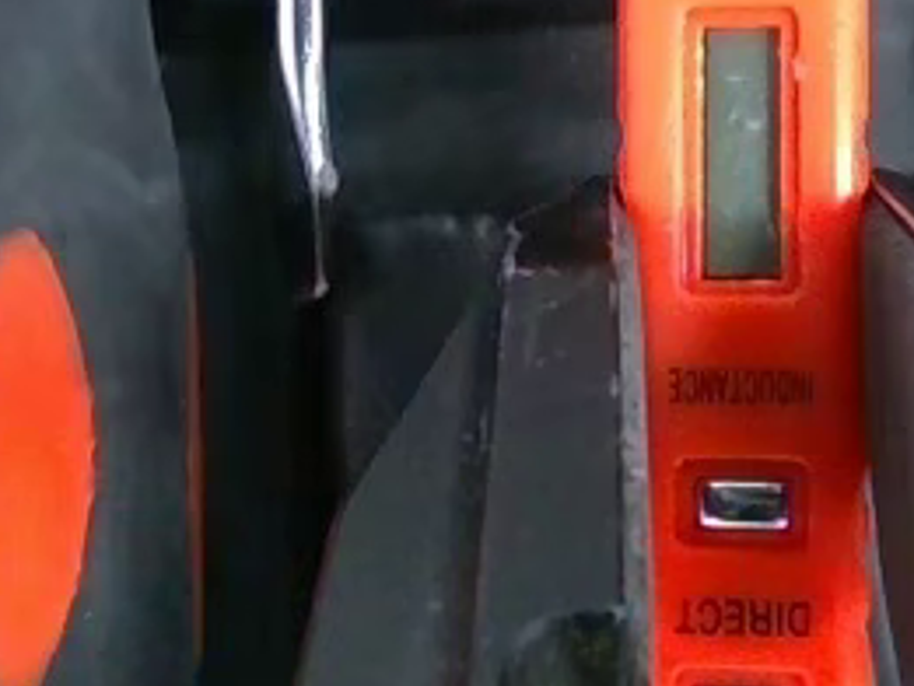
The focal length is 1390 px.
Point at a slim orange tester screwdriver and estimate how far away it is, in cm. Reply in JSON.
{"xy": [740, 8], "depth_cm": 9.1}
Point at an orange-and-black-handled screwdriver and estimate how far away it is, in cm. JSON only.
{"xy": [36, 467], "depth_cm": 10.0}
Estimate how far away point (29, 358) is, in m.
0.10
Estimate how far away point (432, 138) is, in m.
0.13
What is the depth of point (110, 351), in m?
0.10
